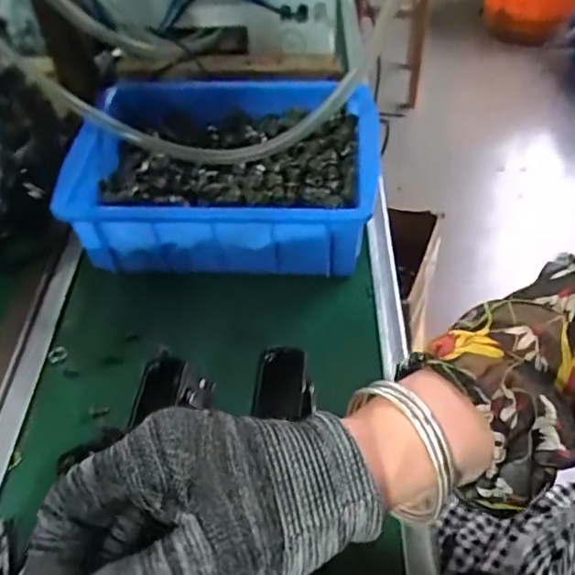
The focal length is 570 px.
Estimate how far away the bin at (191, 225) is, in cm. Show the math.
Edges: (59, 171), (379, 180)
Real span ≈ 28.0 cm
Span in the image = √((379 - 59)² + (180 - 171)²) = 320 px
Depth = focal length · real span / span in the image = 570 · 28.0 / 320 = 49.9 cm
